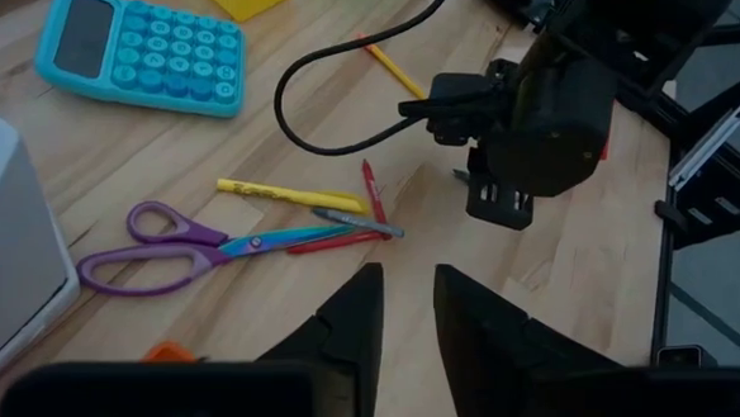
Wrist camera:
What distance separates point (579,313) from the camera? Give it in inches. 17
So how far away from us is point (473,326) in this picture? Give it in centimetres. 7
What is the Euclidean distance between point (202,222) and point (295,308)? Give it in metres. 0.10
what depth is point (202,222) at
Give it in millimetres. 335
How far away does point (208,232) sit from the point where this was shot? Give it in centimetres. 33
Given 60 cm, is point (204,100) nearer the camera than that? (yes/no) Yes.
